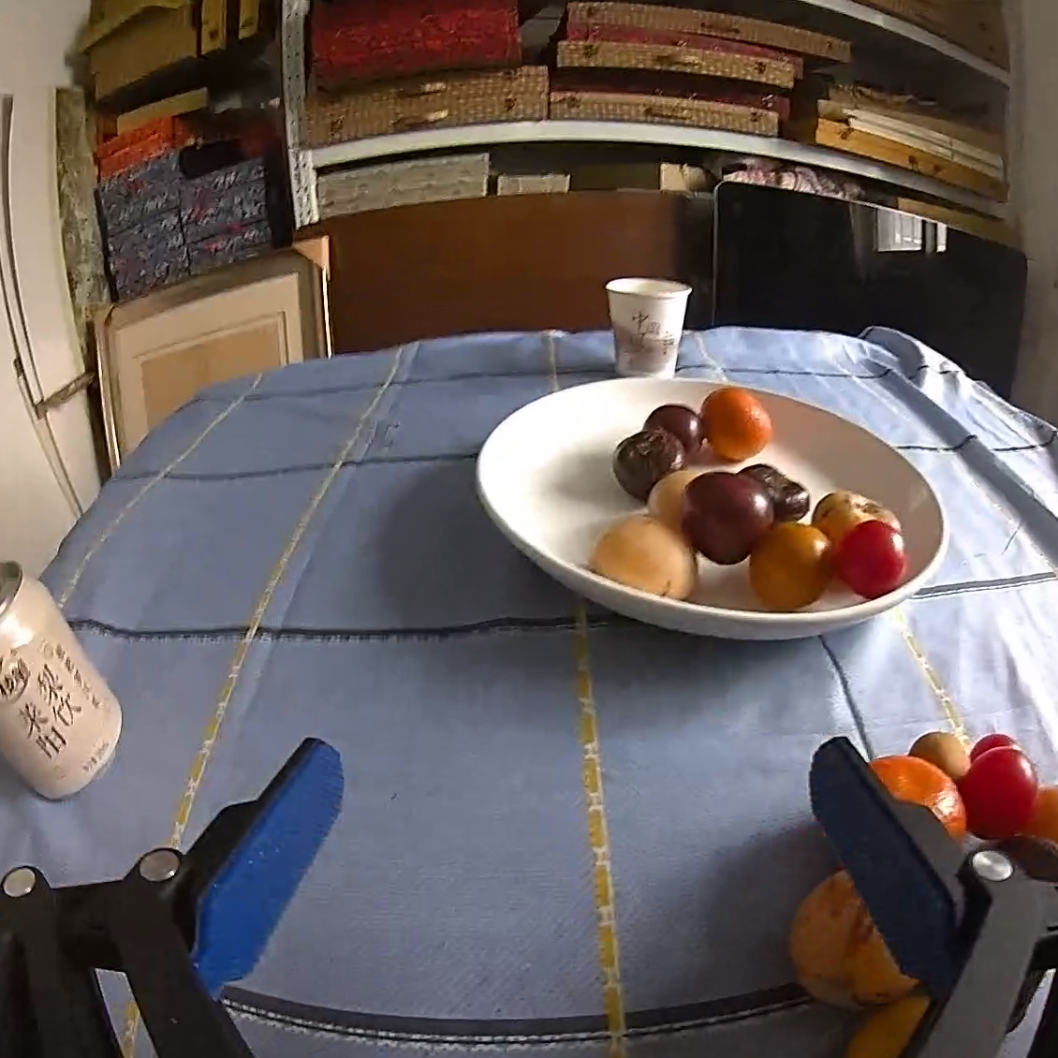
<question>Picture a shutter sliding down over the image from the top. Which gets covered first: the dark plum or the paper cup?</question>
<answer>the paper cup</answer>
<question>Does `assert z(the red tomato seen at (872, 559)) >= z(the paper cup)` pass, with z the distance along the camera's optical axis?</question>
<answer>no</answer>
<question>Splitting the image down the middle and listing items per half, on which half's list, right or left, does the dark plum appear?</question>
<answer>right</answer>
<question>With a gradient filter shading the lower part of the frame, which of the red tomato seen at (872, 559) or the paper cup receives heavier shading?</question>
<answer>the red tomato</answer>
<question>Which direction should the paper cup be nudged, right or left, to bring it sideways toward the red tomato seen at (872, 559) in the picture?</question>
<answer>right</answer>
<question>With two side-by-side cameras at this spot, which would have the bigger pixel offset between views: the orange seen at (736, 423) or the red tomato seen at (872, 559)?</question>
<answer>the red tomato</answer>
